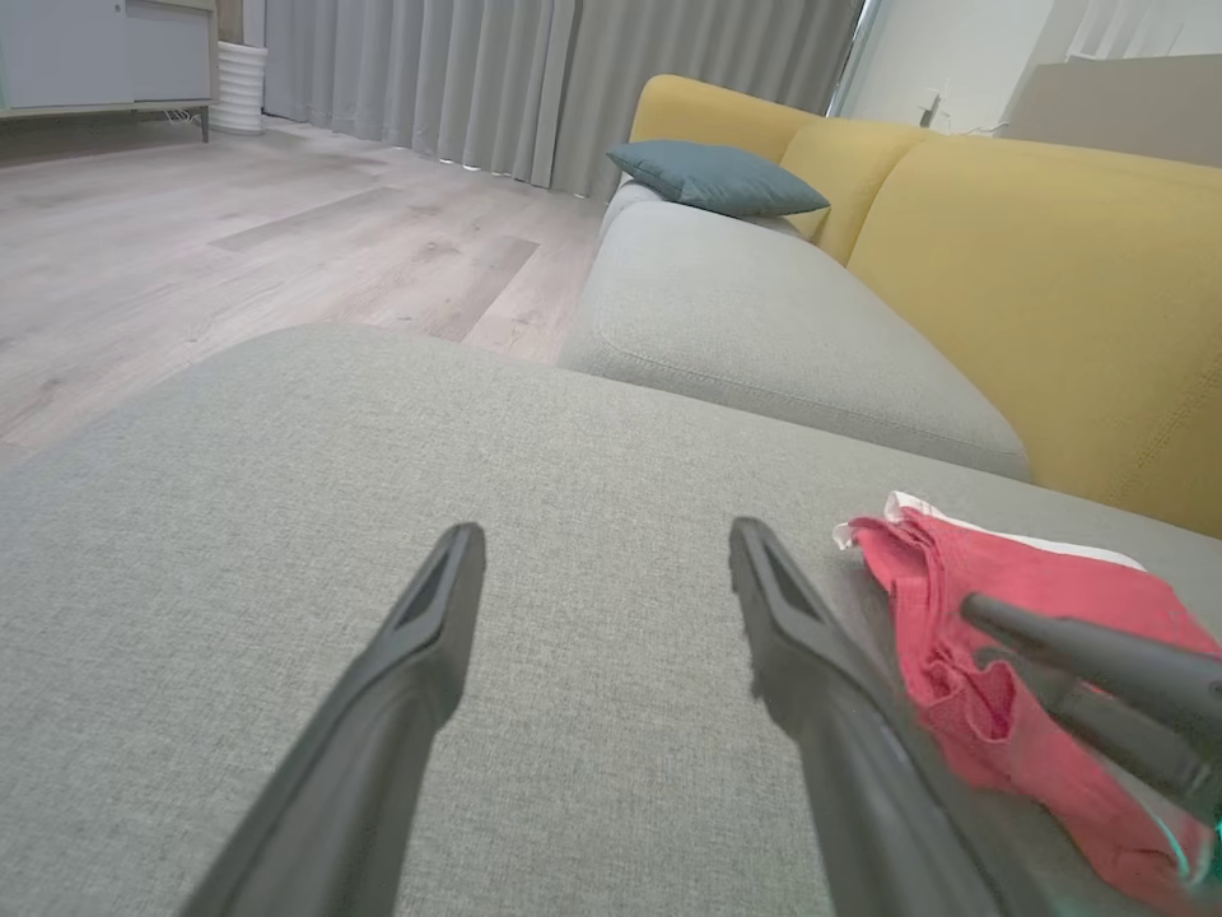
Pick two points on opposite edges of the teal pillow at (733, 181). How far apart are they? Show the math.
Real size ≈ 64.3 cm
Opposite edges: (610, 151), (828, 205)
Size in the image = sqrt((828 - 610)^2 + (205 - 151)^2) = 225 px
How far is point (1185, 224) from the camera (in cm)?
63.9
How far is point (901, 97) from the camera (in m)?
2.320
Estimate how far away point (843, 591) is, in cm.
30.9
